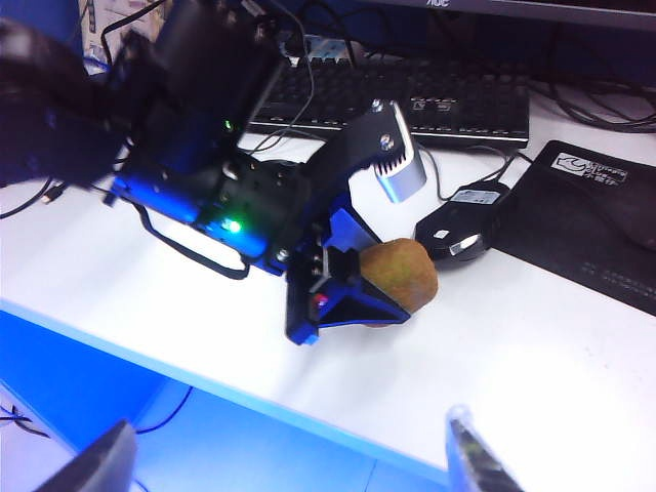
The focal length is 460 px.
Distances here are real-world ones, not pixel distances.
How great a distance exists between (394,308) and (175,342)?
192 millimetres

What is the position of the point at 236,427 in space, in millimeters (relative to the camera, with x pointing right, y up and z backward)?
(-228, -429, -1095)

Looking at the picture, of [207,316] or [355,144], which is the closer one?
[355,144]

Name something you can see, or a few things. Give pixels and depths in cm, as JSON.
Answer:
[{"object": "mouse", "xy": [461, 219], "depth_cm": 41.7}, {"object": "kiwi", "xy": [406, 272], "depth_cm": 32.7}]

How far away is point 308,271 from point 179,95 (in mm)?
117

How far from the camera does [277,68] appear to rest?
238mm

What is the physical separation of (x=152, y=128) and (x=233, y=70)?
1.98 inches

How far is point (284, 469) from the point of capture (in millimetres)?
1020

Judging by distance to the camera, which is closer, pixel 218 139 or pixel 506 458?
pixel 218 139

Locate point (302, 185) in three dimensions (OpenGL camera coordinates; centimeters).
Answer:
(-1.9, 3.6, -27.9)

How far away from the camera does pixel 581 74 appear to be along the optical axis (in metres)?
0.64

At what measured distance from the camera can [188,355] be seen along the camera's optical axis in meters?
0.38

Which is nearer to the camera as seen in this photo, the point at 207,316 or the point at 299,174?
the point at 299,174

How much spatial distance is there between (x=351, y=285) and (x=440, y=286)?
17.8 centimetres

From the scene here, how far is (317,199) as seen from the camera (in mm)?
273

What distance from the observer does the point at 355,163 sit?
26.1 cm

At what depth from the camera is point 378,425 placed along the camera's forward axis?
33.4 cm

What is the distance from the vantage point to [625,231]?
1.484 ft
